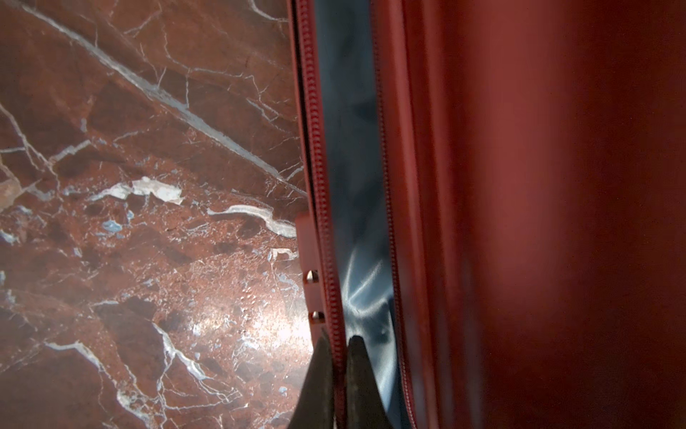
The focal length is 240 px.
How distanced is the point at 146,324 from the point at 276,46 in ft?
0.70

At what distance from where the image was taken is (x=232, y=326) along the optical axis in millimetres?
188

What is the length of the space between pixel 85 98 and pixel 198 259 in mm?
123

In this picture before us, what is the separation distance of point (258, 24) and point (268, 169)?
0.330ft

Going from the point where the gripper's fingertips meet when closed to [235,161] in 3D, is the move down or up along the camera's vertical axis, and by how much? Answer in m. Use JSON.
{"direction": "up", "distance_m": 0.087}

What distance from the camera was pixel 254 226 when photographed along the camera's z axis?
18.7cm

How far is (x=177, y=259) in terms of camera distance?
0.18 metres

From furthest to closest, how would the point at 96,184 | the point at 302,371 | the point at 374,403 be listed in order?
the point at 302,371
the point at 96,184
the point at 374,403

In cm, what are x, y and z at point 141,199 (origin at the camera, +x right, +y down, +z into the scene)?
(-14.1, -0.9, 16.9)

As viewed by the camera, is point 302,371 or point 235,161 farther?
point 302,371

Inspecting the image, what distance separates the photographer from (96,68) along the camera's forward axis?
0.16 metres

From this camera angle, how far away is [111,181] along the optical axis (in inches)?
6.47

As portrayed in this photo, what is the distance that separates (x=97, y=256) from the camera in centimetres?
16.5

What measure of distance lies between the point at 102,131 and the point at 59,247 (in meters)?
0.08

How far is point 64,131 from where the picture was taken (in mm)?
157

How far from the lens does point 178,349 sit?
180 mm

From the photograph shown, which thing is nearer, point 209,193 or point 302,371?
point 209,193

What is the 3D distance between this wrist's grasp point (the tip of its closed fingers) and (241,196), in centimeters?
13.3

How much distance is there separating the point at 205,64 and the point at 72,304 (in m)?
0.18

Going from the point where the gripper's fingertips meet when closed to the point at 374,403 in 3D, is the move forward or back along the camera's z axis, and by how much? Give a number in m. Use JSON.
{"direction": "back", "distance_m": 0.032}

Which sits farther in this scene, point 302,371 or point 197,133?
point 302,371

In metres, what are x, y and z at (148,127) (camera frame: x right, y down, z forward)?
(-0.135, -0.056, 0.167)

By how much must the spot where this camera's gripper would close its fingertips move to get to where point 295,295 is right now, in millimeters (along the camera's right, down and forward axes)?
(-38, 13, 102)

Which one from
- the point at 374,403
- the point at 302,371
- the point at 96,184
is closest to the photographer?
the point at 374,403

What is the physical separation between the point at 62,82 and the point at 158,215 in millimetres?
96

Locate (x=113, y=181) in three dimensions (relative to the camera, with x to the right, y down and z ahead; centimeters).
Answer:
(-15.6, -2.0, 16.4)

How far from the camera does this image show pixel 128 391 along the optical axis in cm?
17.4
